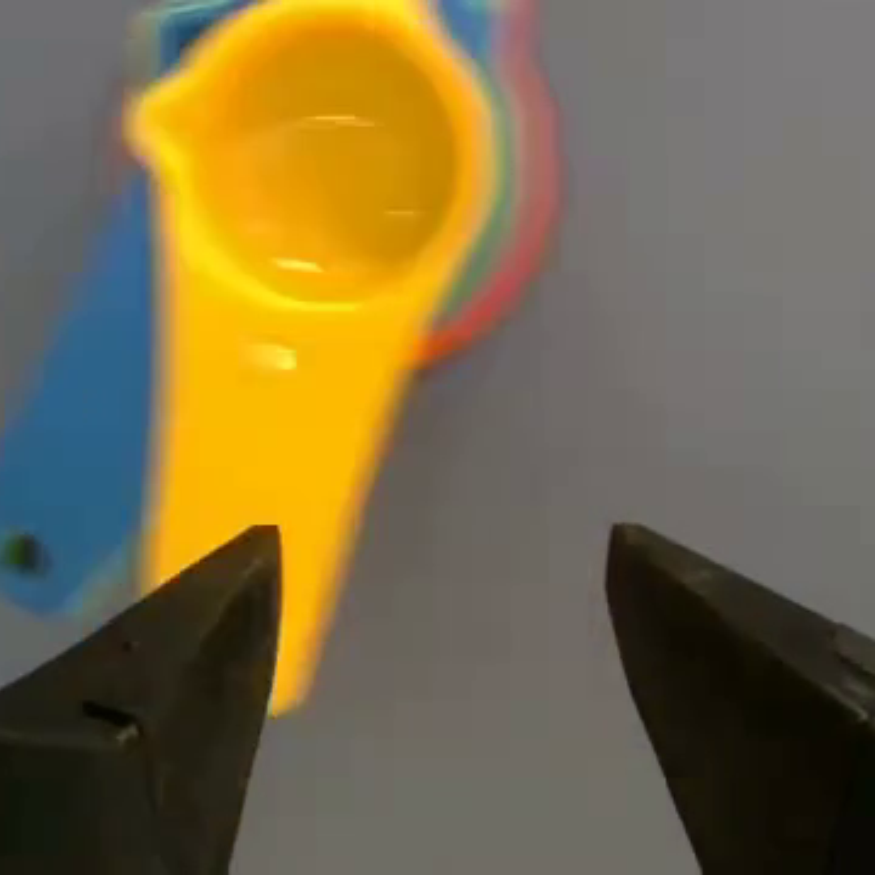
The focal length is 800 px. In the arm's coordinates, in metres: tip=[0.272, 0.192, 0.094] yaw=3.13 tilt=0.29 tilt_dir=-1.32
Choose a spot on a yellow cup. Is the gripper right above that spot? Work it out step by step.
Yellow cup: at (309, 134)
Spot straight below the gripper: (465, 478)
Offset right in the picture ≈ -0.030 m
Offset up in the picture ≈ 0.071 m
Picture right, in the arm's axes = (cos(yaw), sin(yaw)) = (cos(3.13), sin(3.13)) = (-1.000, 0.012)
Picture up, in the arm's axes = (-sin(yaw), cos(yaw)) = (-0.012, -1.000)
Move = offset right × picture right + offset up × picture up = -0.030 × (-1.000, 0.012) + 0.071 × (-0.012, -1.000) = (0.029, -0.071) m
Goal = tip + move = (0.272, 0.192) + (0.029, -0.071) = (0.301, 0.121) m
Distance to move = √(0.029² + (-0.071)²) = 0.077 m
Lined up (within 0.02 m)? 0.077 ≥ 0.02, so no
